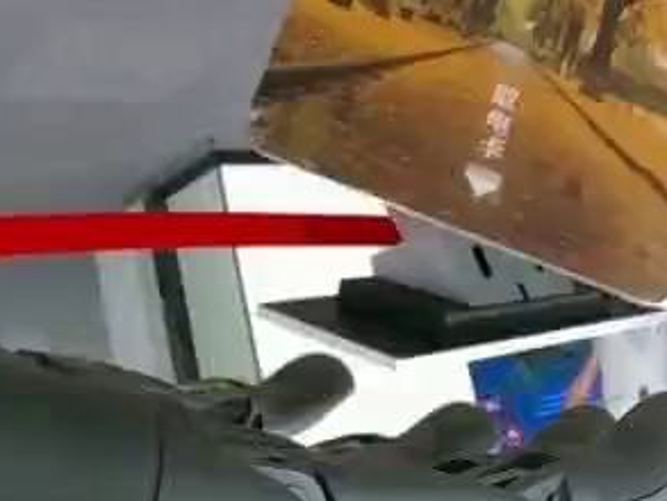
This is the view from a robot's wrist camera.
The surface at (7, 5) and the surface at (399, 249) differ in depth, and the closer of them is the surface at (399, 249).
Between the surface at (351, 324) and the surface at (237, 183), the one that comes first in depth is the surface at (351, 324).
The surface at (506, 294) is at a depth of 1.28 meters.
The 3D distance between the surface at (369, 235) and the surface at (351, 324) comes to 0.18 meters.
